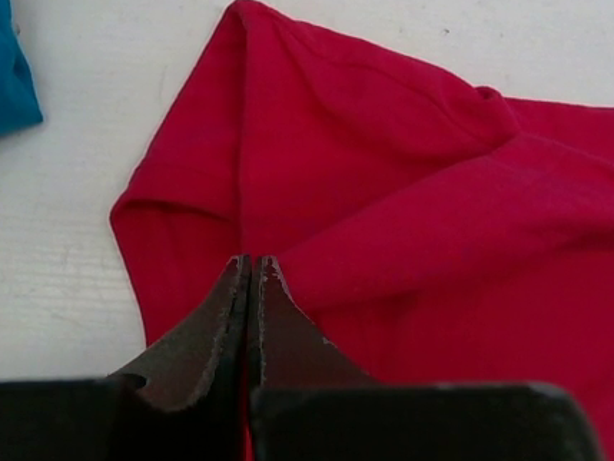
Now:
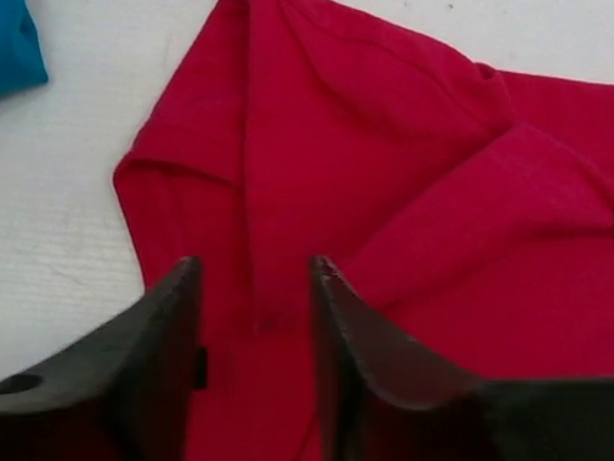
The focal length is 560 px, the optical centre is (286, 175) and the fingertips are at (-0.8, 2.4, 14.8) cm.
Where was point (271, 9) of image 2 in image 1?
[268, 36]
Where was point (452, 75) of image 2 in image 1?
[451, 97]
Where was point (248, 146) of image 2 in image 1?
[245, 181]
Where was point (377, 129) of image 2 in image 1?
[376, 155]
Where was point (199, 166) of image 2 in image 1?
[196, 204]
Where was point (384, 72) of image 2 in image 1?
[381, 99]
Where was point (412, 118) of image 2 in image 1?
[411, 143]
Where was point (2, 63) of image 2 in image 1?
out of view
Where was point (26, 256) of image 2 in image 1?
[24, 300]
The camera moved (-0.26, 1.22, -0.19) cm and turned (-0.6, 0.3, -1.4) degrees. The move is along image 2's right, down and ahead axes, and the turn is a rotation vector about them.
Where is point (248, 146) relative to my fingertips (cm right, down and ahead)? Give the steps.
Match in image 1: (245, 181)
Lens distortion: small
With the camera's turn undone = (245, 181) rotated by (0.6, -0.3, 1.4) degrees = (242, 174)
Disparity in y = 174 - 146 = 28 px
Pixels from centre = 174 - 175 = -1 px
Depth = (focal length · move down - pixels from centre · move ahead) / disparity = (560 · 1.22 - (-1) · (-0.19)) / 28 = (683.2 - 0.19) / 28 = 683.01 / 28 = 24.4 cm
Right of the camera = (x - centre x) · depth / focal length = (248 - 286) · 24.4 / 560 = -1.7 cm
Down from the camera = (y - centre y) · depth / focal length = (146 - 175) · 24.4 / 560 = -1.3 cm
From the fingertips = (right, down, depth) - fingertips = (-1.7, -1.3, 24.4) - (-0.8, 2.4, 14.8) = (-0.9, -3.7, 9.6) cm
Is that point where the fingertips would close? no
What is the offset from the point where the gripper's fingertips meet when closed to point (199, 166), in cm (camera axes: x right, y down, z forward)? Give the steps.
Match in image 1: (196, 204)
Lens distortion: small
With the camera's turn undone = (196, 204) rotated by (0.6, -0.3, 1.4) degrees = (192, 196)
Disparity in y = 196 - 166 = 30 px
Pixels from centre = 196 - 175 = 21 px
Depth = (focal length · move down - pixels from centre · move ahead) / disparity = (560 · 1.22 - 21 · (-0.19)) / 30 = (683.2 - (-3.99)) / 30 = 687.19 / 30 = 22.9 cm
Right of the camera = (x - centre x) · depth / focal length = (199 - 286) · 22.9 / 560 = -3.6 cm
Down from the camera = (y - centre y) · depth / focal length = (166 - 175) · 22.9 / 560 = -0.4 cm
From the fingertips = (right, down, depth) - fingertips = (-3.6, -0.4, 22.9) - (-0.8, 2.4, 14.8) = (-2.8, -2.8, 8.1) cm
Is that point where the fingertips would close? no
